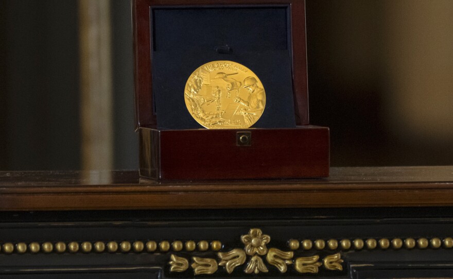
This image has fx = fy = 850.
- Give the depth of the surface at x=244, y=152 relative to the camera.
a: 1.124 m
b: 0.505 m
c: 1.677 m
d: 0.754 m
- d
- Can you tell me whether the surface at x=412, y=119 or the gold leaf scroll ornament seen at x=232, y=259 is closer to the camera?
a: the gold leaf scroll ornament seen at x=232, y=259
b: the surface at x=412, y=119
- a
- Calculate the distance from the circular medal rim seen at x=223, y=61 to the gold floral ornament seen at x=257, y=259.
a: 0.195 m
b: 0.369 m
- a
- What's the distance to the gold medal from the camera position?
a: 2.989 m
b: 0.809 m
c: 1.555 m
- b
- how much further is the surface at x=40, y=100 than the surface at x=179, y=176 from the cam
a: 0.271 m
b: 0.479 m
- a
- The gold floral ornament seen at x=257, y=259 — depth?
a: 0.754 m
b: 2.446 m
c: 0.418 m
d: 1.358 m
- a
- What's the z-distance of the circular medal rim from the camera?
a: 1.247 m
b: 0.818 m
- b
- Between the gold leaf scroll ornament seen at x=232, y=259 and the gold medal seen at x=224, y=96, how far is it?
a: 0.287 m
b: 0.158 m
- b
